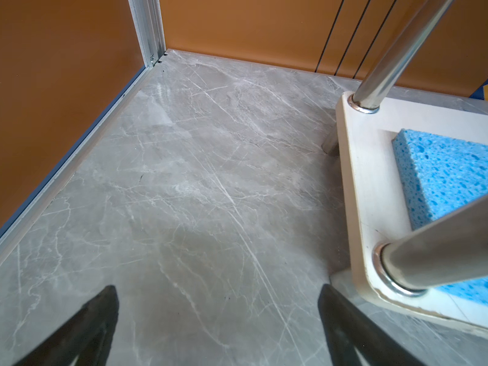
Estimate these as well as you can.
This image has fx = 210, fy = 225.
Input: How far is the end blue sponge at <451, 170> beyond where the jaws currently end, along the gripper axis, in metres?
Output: 0.07
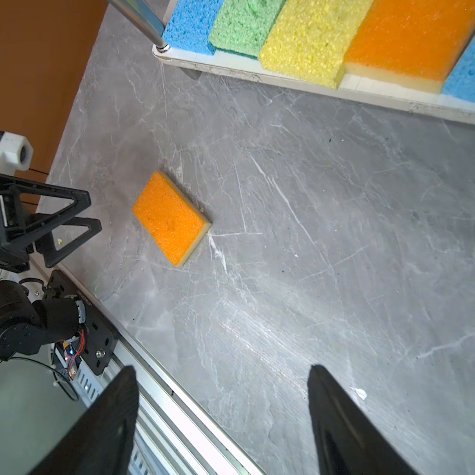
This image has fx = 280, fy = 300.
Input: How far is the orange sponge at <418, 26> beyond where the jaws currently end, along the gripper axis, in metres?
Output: 0.16
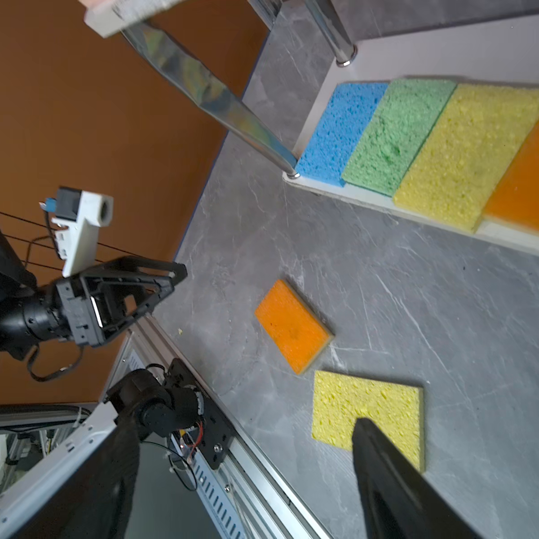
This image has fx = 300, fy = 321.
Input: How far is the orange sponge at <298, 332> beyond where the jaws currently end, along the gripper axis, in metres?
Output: 0.27
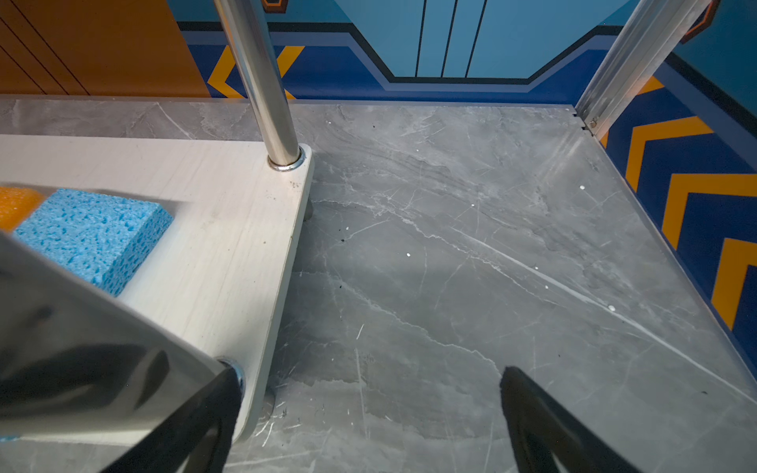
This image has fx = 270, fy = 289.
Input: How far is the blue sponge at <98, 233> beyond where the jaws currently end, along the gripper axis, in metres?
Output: 0.08
